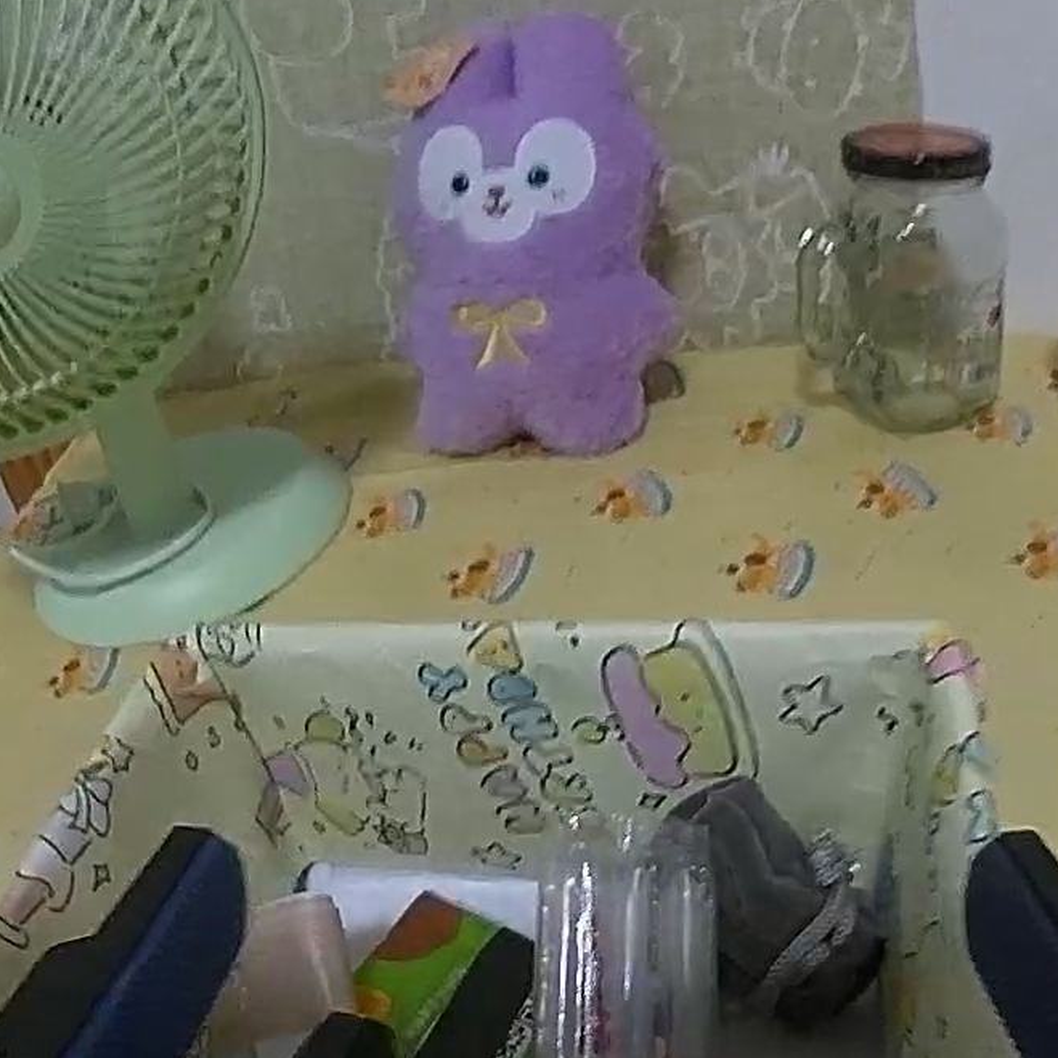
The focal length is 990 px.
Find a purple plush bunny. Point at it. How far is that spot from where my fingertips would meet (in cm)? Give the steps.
Where the fingertips would meet: at (610, 844), depth ≈ 12.9 cm
Purple plush bunny: at (525, 170), depth ≈ 44.0 cm
Forward = object depth − fingertip depth = 44.0 − 12.9 = 31.1 cm
Right of the fingertips ≈ -3.7 cm
Down from the fingertips ≈ -22.6 cm
Total distance = √(forward² + right² + down²) = √(31.1² + (-3.7)² + (-22.6)²) = 38.6 cm
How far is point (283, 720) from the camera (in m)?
0.246
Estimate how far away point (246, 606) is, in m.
0.419
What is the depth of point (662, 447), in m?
0.483
